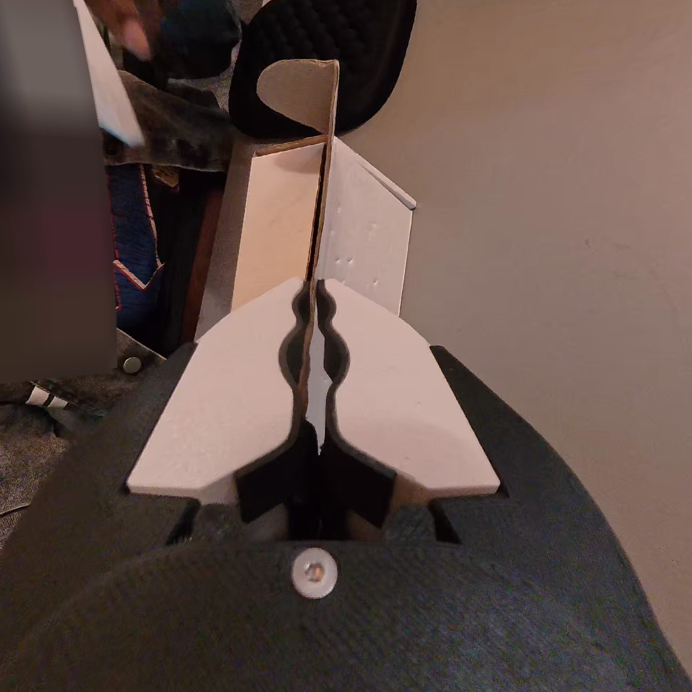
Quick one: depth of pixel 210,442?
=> 7.1 centimetres.
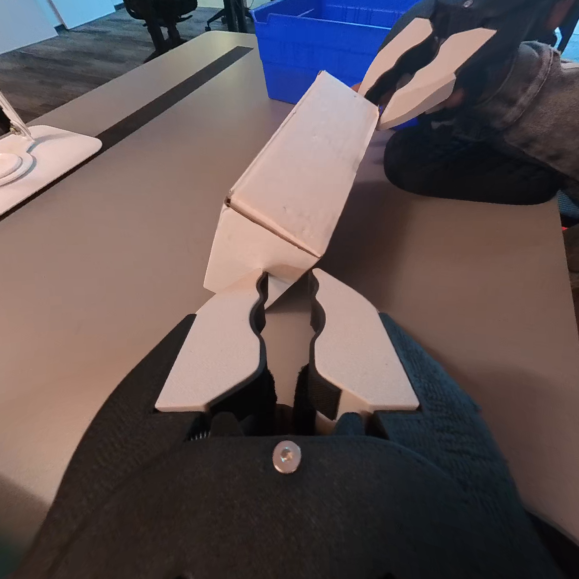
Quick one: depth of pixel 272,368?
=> 18.2 centimetres.
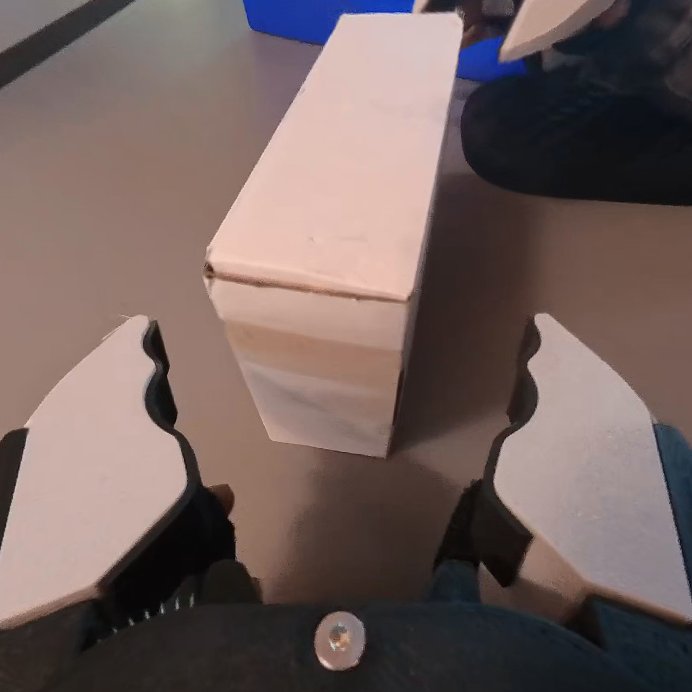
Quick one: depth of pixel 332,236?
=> 11.0 centimetres.
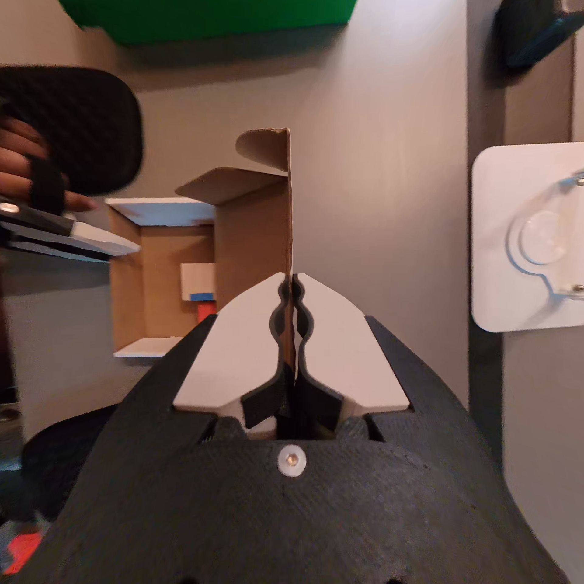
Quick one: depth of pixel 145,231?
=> 28.2 centimetres.
